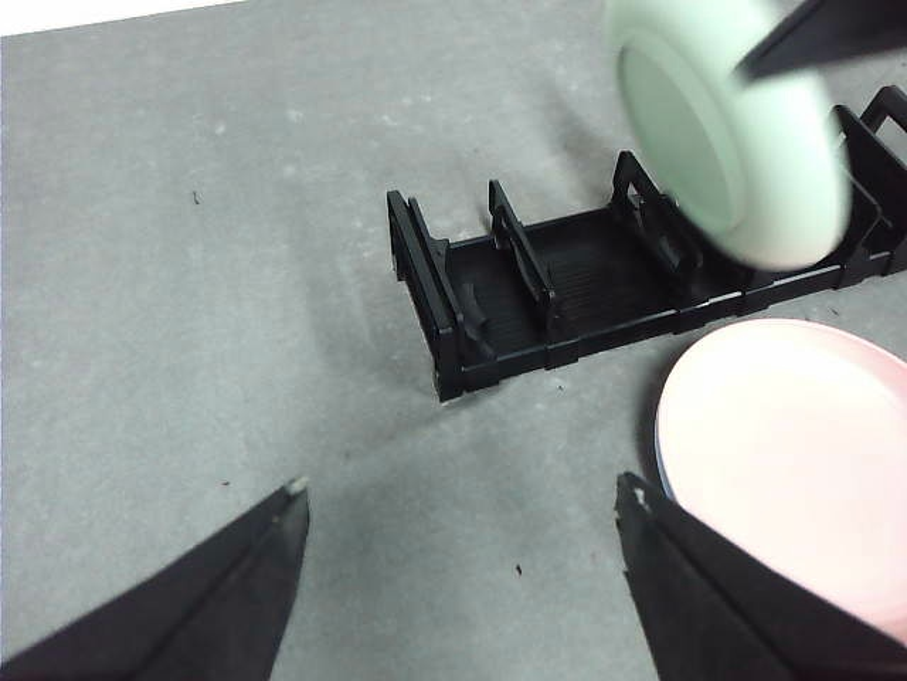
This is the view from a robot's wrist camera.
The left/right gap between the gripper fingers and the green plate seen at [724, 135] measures eleven centimetres to the right.
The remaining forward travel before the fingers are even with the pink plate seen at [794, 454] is twenty-five centimetres.
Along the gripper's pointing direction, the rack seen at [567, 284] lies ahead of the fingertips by thirty-five centimetres.
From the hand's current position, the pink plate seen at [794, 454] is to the right.
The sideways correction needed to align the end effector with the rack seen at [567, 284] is seven centimetres to the right.
